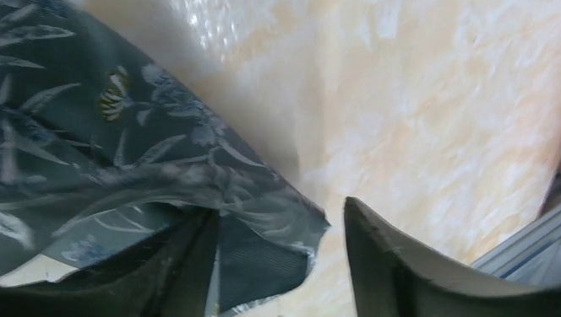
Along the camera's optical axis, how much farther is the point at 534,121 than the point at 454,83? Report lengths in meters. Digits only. 0.065
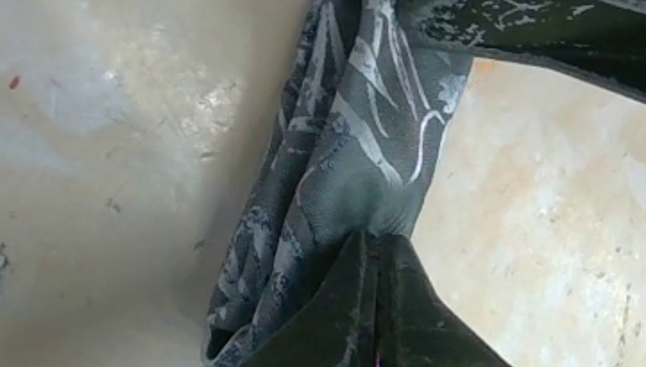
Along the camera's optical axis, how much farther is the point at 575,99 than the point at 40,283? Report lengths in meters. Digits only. 0.067
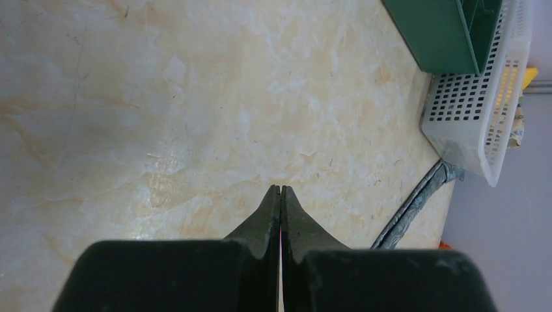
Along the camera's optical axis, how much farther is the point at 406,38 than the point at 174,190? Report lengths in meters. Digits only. 0.202
